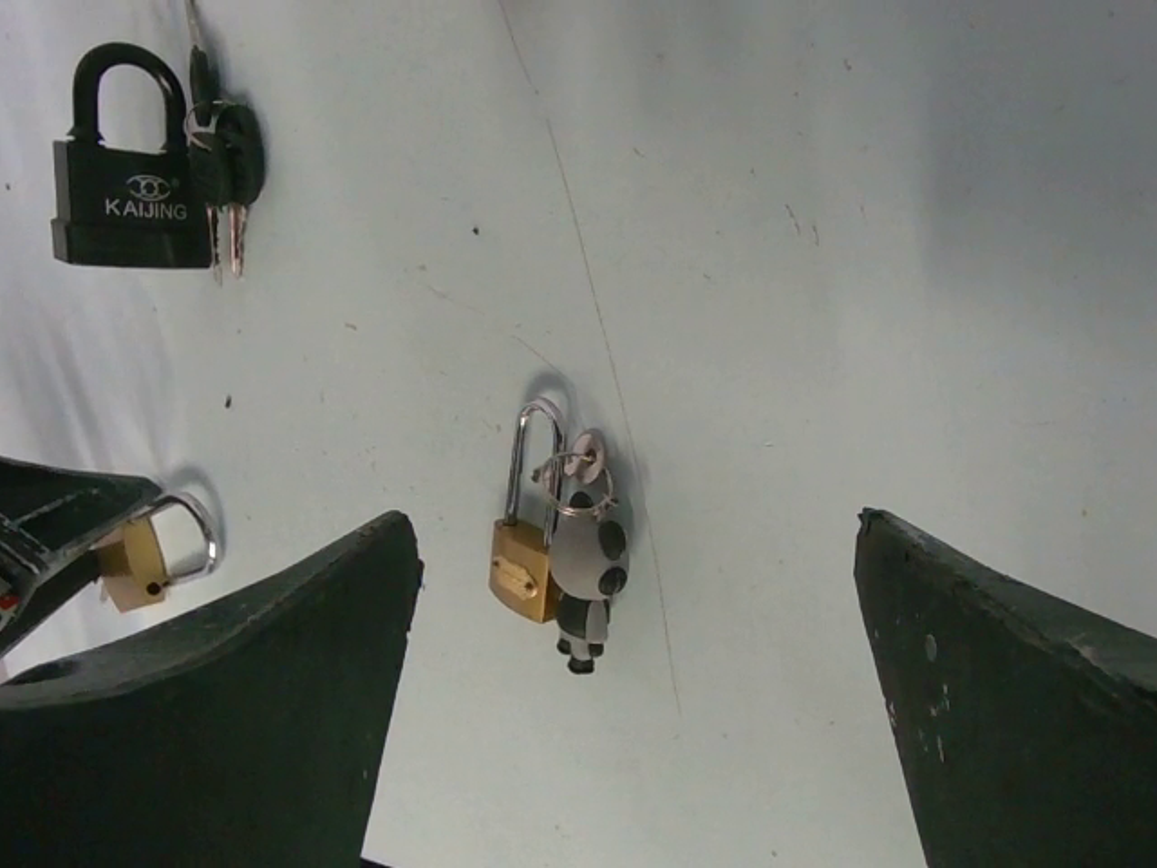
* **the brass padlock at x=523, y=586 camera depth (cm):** 25.6
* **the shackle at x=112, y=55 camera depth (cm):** 30.6
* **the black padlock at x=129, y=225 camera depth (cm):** 32.0
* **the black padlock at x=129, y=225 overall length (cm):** 8.8
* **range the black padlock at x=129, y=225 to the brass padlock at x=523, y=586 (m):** 0.230
